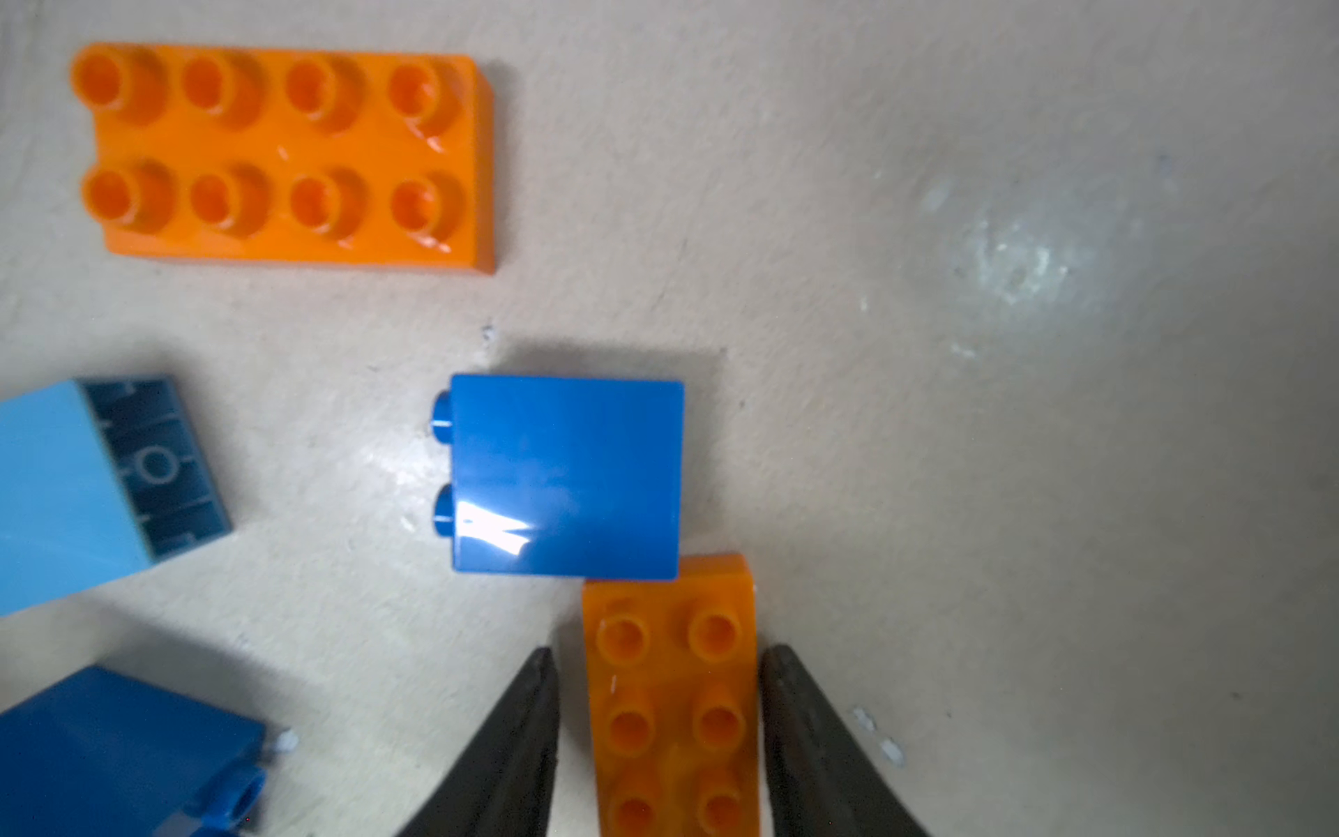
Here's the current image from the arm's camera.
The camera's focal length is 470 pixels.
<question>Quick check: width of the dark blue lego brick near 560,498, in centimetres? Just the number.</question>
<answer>3.8</answer>
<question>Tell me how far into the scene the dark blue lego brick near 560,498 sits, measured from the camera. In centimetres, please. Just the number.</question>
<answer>7.9</answer>
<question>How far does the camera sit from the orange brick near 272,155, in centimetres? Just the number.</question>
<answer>7.6</answer>
